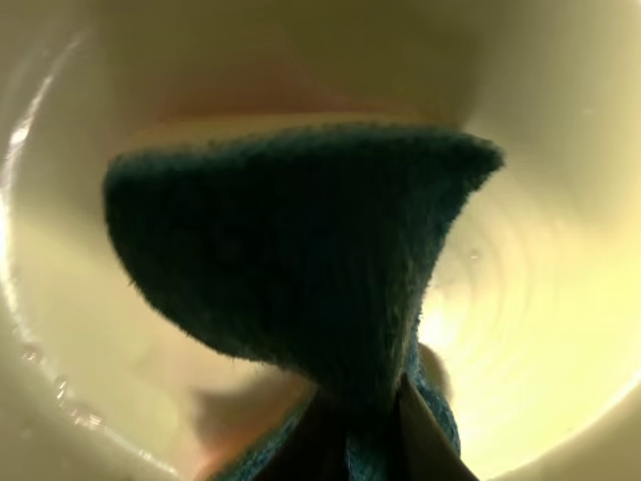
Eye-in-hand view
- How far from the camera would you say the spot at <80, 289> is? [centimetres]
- About 10 centimetres
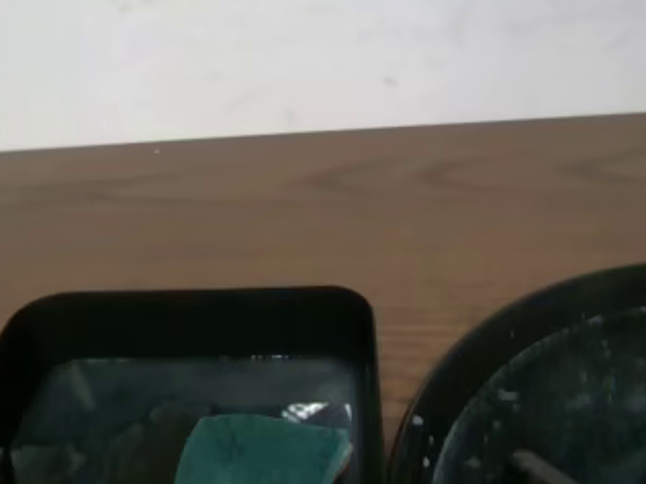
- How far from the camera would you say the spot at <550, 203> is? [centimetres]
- About 48 centimetres
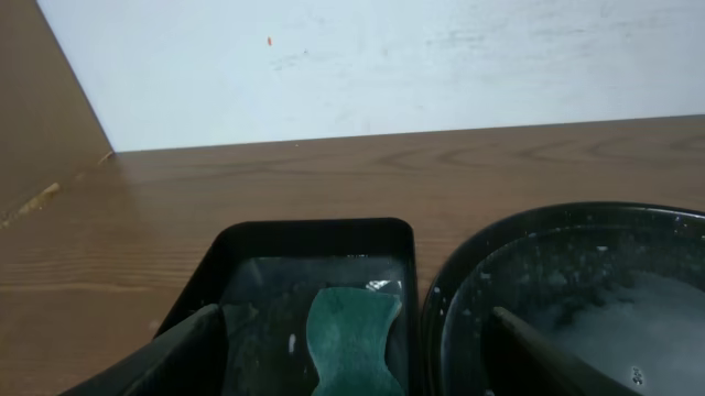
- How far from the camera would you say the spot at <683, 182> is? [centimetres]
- About 41 centimetres
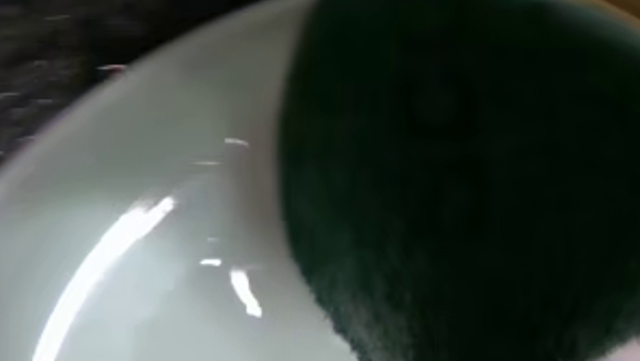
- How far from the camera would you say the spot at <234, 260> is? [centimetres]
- About 11 centimetres
